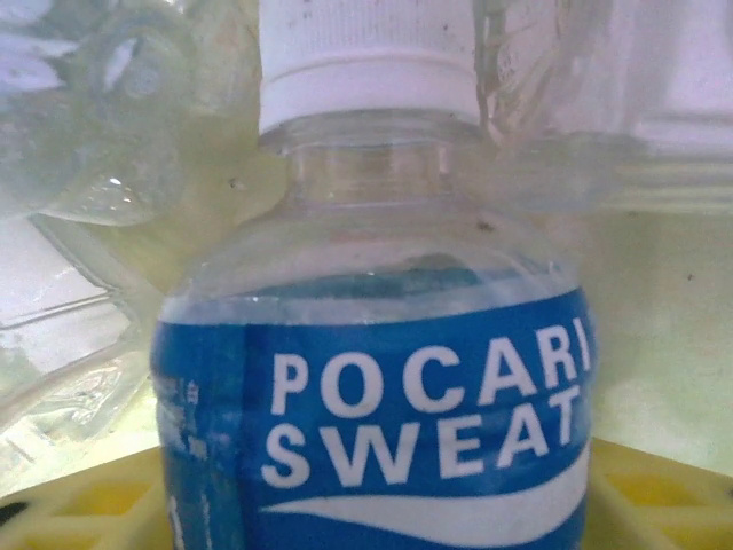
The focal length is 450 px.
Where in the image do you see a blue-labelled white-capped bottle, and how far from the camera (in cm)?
(378, 378), 5.0 cm

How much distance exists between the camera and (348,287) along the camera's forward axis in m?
0.054

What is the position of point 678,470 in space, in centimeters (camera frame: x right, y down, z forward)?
(4.8, 3.0, 6.9)

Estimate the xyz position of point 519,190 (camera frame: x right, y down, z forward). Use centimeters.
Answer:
(3.2, -1.8, 9.4)

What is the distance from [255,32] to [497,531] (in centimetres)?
10.1

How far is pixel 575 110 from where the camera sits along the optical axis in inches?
3.63

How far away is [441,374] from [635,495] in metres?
0.045

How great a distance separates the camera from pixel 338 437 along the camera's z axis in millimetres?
50

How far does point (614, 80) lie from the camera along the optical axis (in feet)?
0.298

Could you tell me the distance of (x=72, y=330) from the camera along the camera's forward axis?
4.24 inches

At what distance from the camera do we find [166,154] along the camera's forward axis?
0.332ft

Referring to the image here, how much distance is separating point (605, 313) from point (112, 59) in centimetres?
11.9

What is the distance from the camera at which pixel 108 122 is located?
0.315ft

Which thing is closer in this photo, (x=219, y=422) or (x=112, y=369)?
(x=219, y=422)

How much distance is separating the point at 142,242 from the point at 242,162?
0.101ft

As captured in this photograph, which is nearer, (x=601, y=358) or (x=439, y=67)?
(x=439, y=67)

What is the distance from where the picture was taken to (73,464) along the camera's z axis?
0.113m
